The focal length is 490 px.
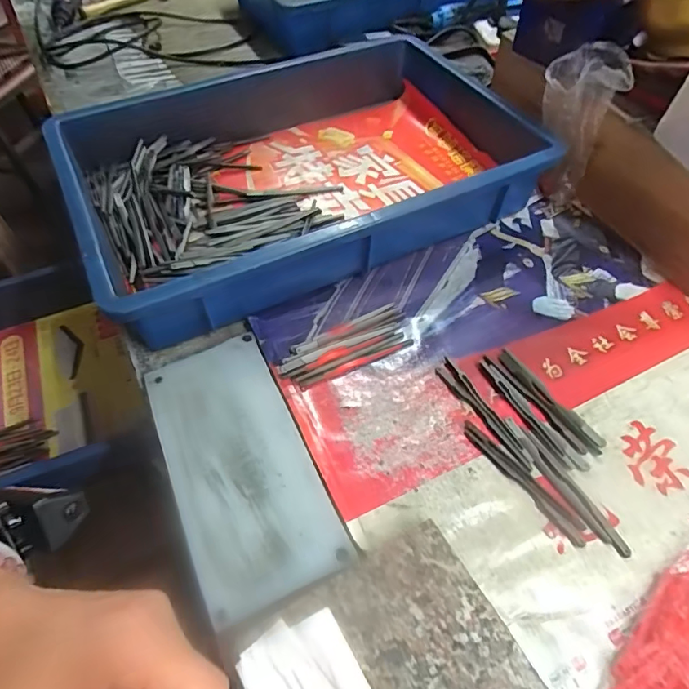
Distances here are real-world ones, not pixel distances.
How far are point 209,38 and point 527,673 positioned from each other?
914mm

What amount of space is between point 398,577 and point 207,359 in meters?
0.222

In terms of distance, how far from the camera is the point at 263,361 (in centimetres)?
40.0

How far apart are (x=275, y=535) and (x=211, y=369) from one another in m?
0.145

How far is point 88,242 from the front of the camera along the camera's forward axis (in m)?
0.378

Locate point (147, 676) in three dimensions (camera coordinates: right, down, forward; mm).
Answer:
(-74, 124, 183)

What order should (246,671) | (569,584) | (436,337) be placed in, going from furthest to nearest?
(436,337) → (569,584) → (246,671)

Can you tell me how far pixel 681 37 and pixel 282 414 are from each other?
1.516ft

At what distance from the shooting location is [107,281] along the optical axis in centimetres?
35.2

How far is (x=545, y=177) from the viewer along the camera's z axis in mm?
511

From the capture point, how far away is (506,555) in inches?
12.44

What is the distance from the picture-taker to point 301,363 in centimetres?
38.7

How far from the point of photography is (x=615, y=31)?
0.457 m

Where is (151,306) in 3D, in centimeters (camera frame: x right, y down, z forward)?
(-13.9, -2.7, 35.0)

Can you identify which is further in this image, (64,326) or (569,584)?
(64,326)

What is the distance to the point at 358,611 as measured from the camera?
27.7 centimetres

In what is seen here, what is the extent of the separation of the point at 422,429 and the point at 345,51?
46.4 cm

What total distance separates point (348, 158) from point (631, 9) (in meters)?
0.296

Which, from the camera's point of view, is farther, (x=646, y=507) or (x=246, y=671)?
(x=646, y=507)

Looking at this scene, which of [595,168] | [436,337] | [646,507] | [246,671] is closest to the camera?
[246,671]

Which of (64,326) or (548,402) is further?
(64,326)

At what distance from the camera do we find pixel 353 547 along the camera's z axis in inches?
12.45

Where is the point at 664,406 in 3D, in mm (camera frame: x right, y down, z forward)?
(250, 49, 379)
